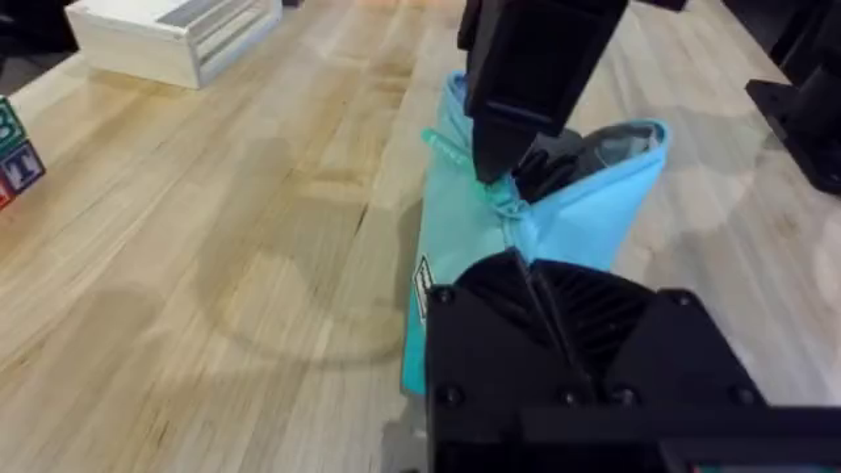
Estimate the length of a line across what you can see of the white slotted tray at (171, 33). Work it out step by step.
Actual size ≈ 16.7 cm
Edges: (79, 44), (254, 44)
Size in the image = 254 - 79 = 175 px
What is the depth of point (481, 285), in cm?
16.6
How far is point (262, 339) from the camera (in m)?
0.265
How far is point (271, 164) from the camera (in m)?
0.384
